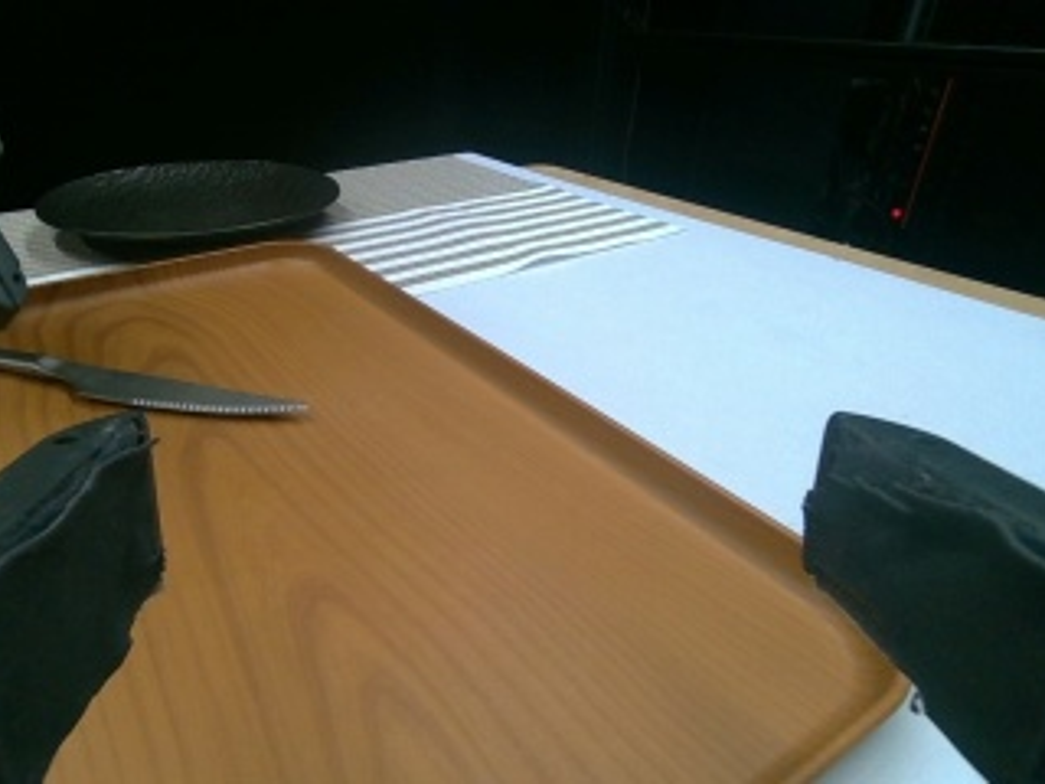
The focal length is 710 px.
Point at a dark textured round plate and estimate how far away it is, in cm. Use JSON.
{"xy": [204, 200], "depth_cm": 53.7}
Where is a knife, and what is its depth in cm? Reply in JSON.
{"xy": [106, 383], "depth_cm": 29.5}
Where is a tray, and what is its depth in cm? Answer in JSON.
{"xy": [471, 599], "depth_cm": 19.8}
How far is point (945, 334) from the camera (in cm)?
36.1
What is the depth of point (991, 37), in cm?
112.1
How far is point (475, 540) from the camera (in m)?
0.218
